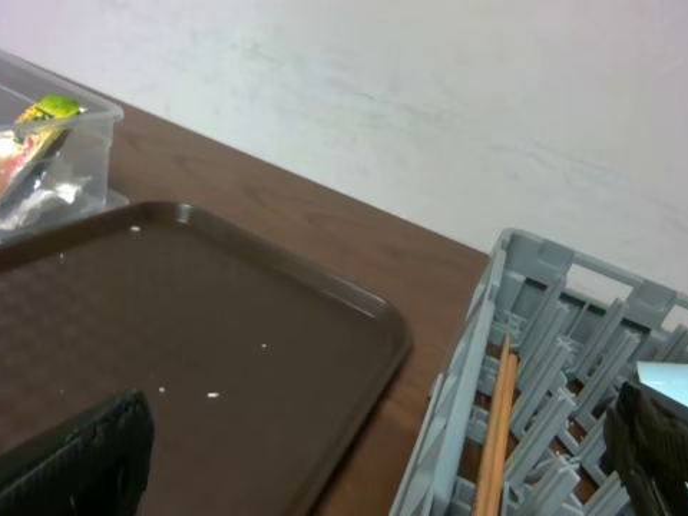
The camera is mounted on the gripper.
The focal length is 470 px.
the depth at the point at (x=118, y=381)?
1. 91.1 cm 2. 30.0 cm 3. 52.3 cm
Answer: 2. 30.0 cm
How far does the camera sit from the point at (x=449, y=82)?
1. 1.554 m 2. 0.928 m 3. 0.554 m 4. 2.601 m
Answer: 3. 0.554 m
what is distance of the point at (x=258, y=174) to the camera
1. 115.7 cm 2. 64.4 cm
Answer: 2. 64.4 cm
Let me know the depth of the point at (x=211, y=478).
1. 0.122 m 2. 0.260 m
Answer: 2. 0.260 m
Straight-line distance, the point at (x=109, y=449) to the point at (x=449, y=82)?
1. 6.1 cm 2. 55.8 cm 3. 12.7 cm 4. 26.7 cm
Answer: 2. 55.8 cm
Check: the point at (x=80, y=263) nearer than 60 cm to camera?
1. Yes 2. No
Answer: 1. Yes
